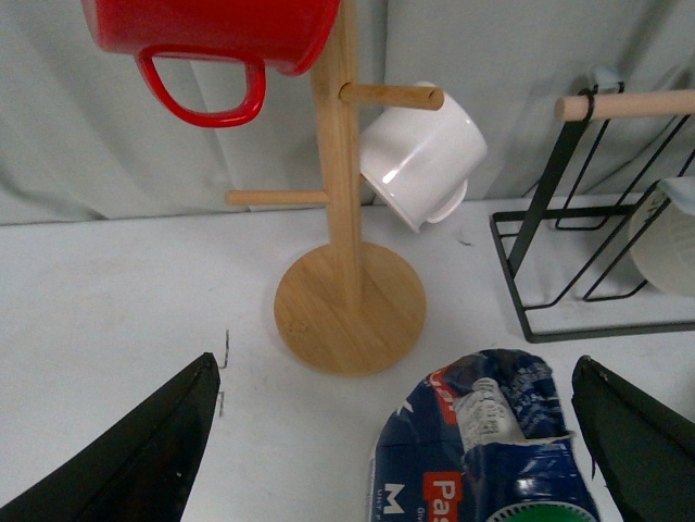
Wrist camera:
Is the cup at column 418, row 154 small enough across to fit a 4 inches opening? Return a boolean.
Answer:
true
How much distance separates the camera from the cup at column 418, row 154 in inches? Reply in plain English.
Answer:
The camera's distance to the cup at column 418, row 154 comes out to 10 inches.
